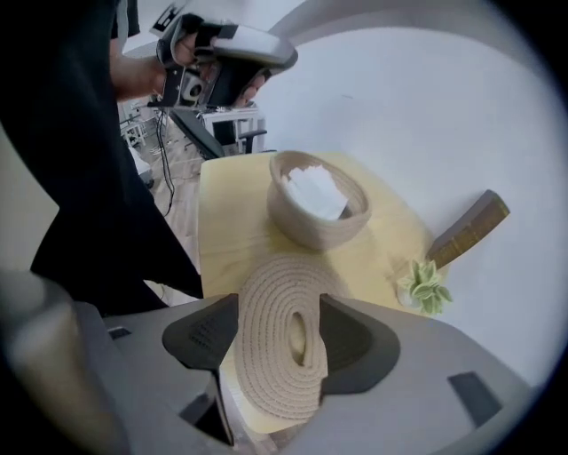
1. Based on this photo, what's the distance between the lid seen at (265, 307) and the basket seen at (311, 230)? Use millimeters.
The distance separating the lid seen at (265, 307) and the basket seen at (311, 230) is roughly 121 millimeters.
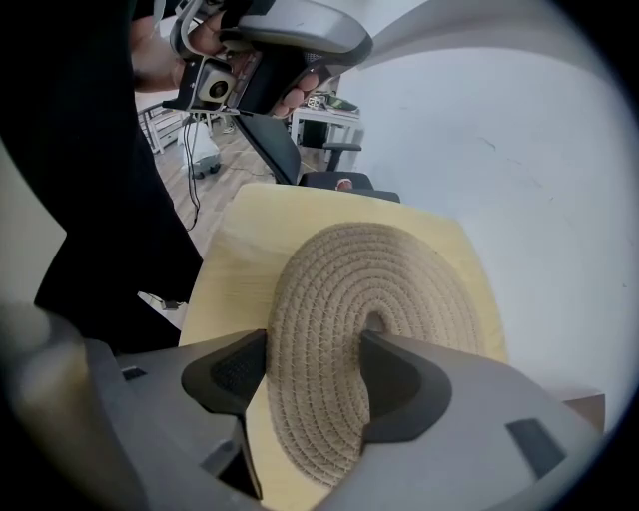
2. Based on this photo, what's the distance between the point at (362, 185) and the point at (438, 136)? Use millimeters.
The distance separating the point at (362, 185) and the point at (438, 136) is roughly 463 millimeters.
